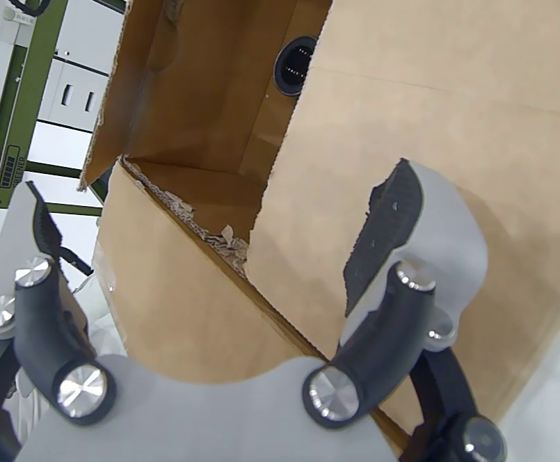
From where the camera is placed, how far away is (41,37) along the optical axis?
548mm

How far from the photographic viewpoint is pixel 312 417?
61 millimetres

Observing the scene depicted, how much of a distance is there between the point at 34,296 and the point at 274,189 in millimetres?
115

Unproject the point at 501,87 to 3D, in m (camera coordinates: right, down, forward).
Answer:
(0.069, -0.044, 0.104)

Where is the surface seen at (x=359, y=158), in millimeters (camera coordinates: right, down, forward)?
(31, -29, 136)

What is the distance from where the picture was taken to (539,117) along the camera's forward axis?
3.93 inches

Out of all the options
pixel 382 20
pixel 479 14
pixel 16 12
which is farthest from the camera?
pixel 16 12

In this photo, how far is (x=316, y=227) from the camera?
0.151m

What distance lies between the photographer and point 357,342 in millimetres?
73

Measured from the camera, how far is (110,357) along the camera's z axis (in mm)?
64

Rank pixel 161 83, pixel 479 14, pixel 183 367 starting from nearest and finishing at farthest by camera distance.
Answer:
pixel 479 14 < pixel 183 367 < pixel 161 83

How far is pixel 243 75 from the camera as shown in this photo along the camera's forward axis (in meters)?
0.334

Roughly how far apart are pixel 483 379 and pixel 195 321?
0.462 ft

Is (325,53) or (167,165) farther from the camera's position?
(167,165)

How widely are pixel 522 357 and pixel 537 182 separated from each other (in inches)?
2.01

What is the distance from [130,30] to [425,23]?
19.8 centimetres

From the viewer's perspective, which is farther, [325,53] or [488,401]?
[325,53]

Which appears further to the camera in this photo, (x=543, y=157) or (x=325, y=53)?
(x=325, y=53)

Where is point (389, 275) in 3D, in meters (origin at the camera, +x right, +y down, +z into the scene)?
(0.023, 0.010, 0.080)

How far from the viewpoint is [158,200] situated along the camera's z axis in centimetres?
23.9

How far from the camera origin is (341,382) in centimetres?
6.4
